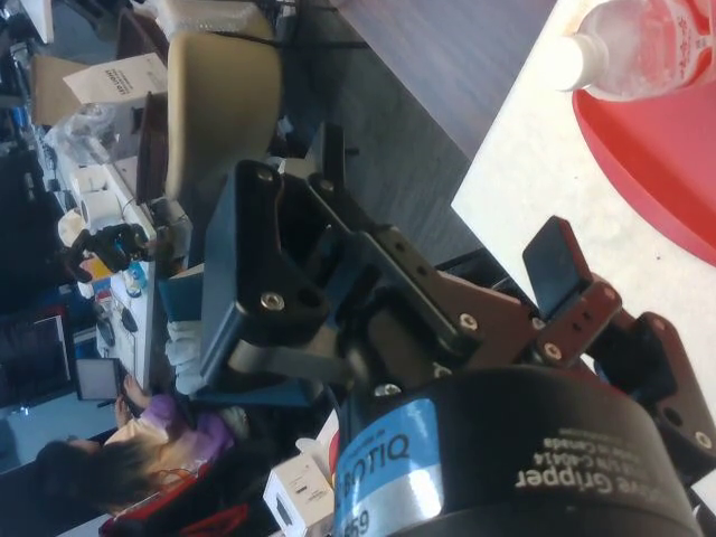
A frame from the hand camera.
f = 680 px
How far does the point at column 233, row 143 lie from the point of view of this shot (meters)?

2.027 m

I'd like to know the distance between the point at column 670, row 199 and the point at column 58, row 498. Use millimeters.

2805 mm

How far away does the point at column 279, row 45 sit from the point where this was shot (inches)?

80.0 in

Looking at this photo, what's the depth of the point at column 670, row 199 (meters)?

0.603 m

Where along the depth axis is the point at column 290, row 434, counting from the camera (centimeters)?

276.8 cm

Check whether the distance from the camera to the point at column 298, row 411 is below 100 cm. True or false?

False

